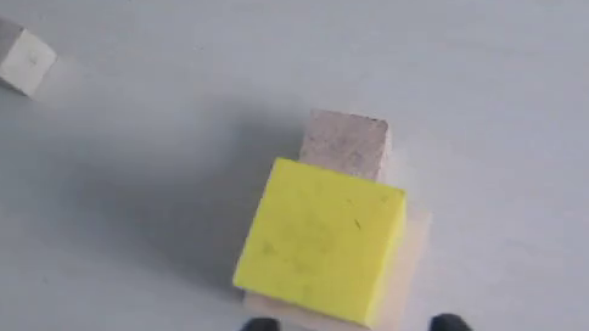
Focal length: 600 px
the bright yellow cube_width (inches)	2.4
